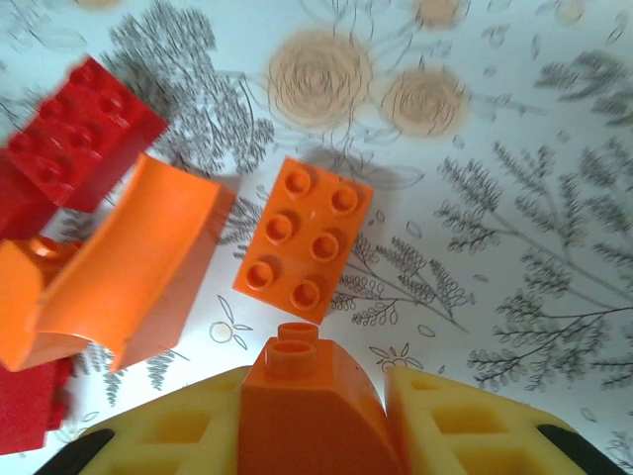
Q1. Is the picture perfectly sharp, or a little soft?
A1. A little soft

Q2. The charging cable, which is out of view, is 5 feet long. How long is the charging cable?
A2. 5 feet

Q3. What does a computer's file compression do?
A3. It makes files take up less storage space by encoding their data more efficiently.

Q4. The orange six-stud brick @ (304, 237), length end to end? Tell me briefly.
A4. I'd guess 4.7 centimetres.

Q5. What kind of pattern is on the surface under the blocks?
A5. Flowers and leafy sprigs

Q6. width of the orange six-stud brick @ (304, 237)? Tell me briefly.
A6. It measures about 3.1 centimetres.

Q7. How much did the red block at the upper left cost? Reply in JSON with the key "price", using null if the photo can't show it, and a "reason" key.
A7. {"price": null, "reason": "The photo can't show what the block cost."}

